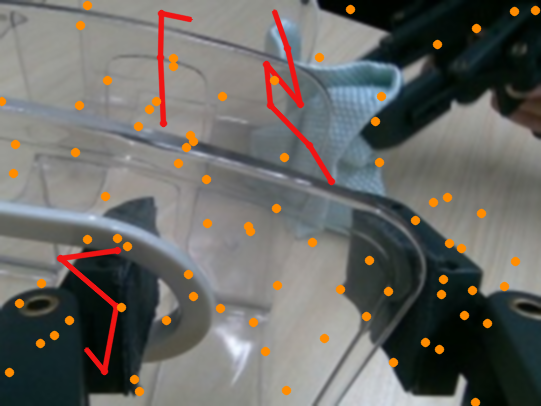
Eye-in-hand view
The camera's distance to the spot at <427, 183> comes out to 31.9 centimetres.
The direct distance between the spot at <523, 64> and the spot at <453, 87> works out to 2.9 centimetres.
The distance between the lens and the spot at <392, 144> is 22.3 centimetres.
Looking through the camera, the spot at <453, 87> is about 21.1 centimetres away.
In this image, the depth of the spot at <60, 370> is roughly 5.0 centimetres.
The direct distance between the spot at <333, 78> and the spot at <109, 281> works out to 18.6 centimetres.
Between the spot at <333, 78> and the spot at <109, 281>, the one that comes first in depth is the spot at <109, 281>.
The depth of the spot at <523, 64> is 20.7 centimetres.
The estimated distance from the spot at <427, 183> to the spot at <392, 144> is 10.9 centimetres.
